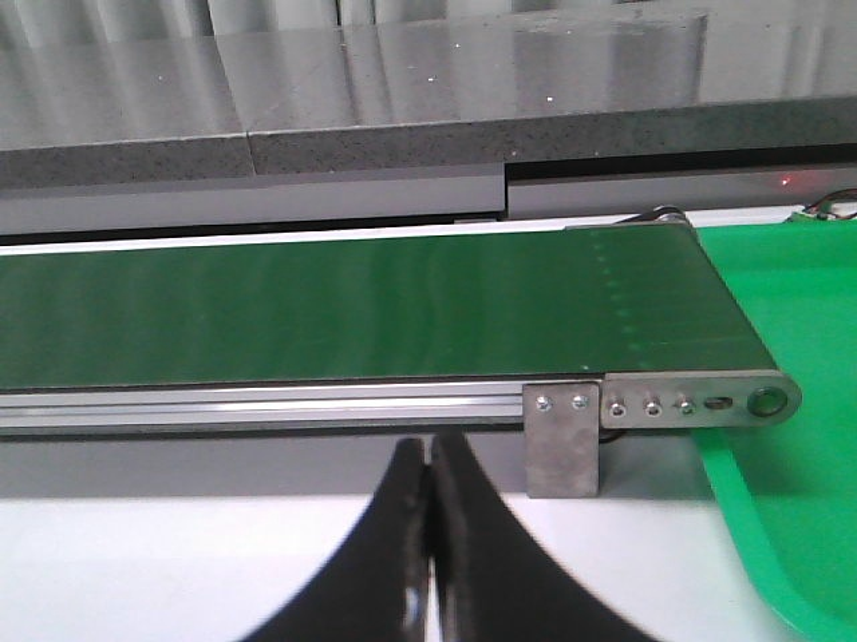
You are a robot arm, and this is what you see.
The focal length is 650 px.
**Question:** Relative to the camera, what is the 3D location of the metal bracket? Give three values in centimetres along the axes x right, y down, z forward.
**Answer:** (5.6, 4.6, 28.9)

